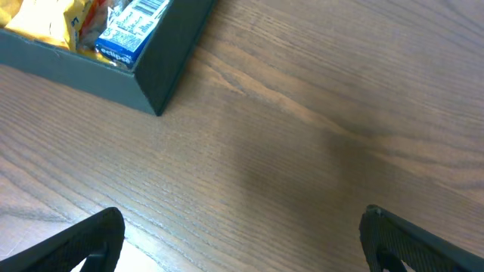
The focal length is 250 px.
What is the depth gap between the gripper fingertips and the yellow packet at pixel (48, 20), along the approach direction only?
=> Around 5.3 in to go.
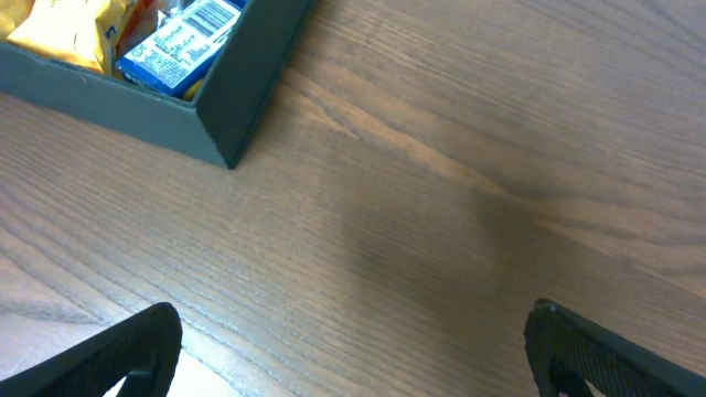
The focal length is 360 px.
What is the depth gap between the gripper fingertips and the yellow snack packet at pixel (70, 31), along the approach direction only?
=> Around 5.3 in to go.
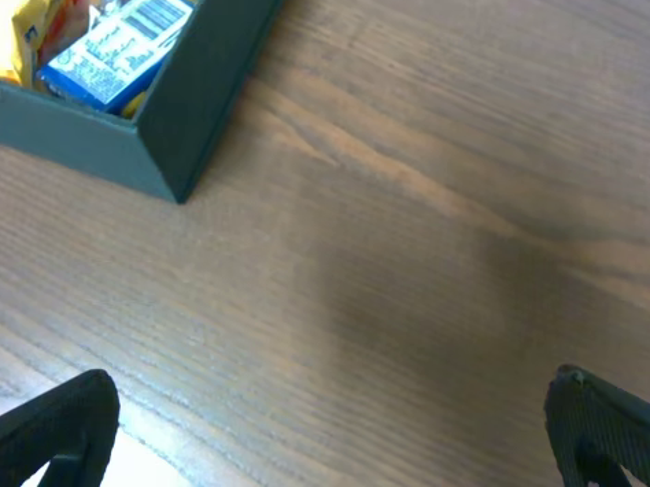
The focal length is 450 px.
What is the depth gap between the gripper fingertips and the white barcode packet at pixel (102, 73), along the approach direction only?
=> Around 5.3 in to go.
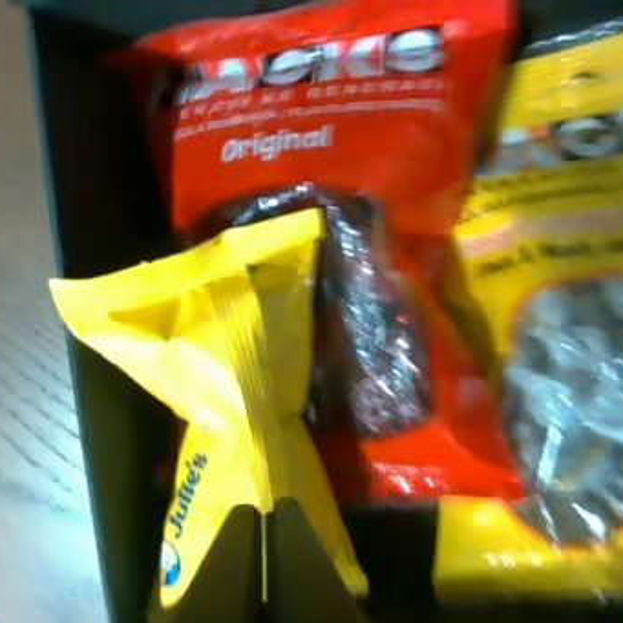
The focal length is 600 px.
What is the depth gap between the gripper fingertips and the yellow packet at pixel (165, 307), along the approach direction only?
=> Around 2.3 in to go.
